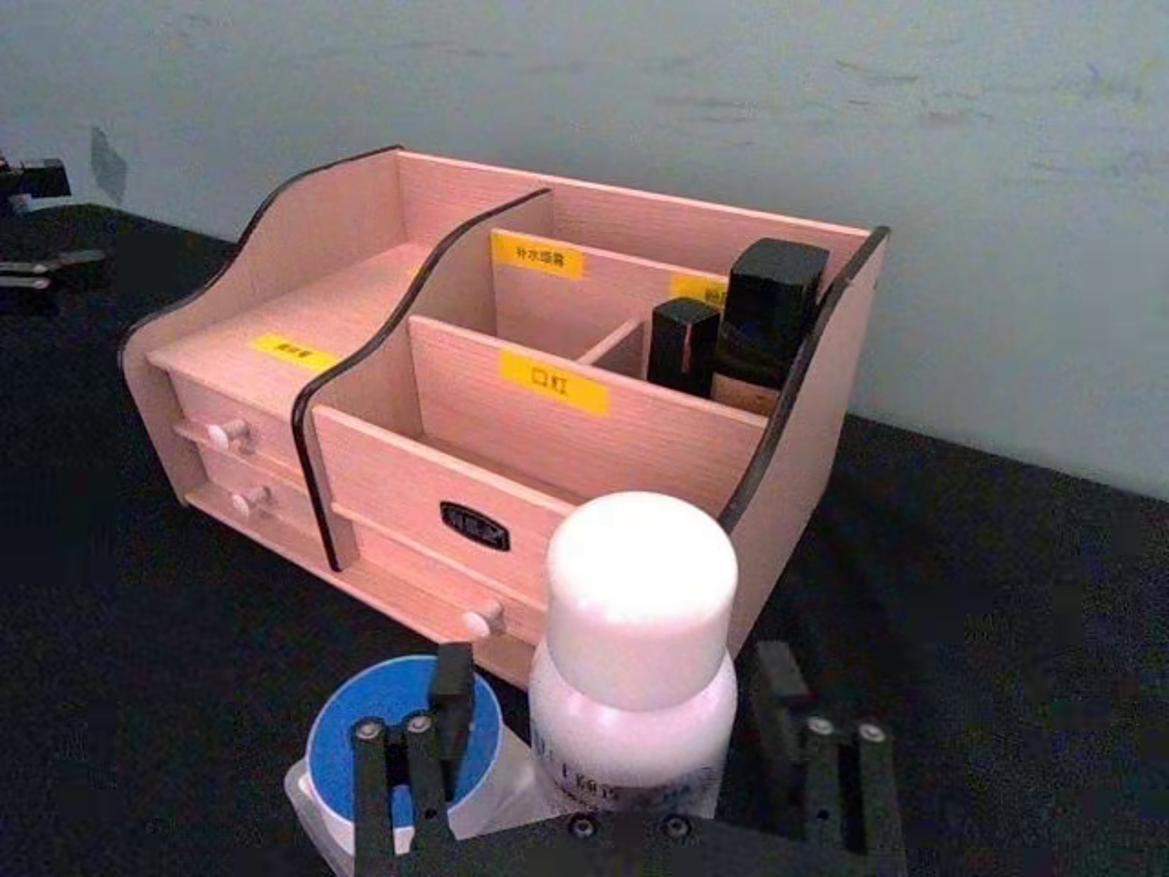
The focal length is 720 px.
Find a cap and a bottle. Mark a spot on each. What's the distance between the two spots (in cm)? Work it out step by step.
Cap: pixel (643, 567), depth ≈ 12.5 cm
Bottle: pixel (631, 689), depth ≈ 12.8 cm
Offset across the image ≈ 2.2 cm
Depth offset = 12.8 - 12.5 = 0.3 cm
Distance = √(offset across the image² + depth offset²) = √(2.2² + 0.3²) = 2.2 cm
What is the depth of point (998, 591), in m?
0.312
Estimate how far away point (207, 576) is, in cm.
32.5
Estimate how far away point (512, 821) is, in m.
0.207
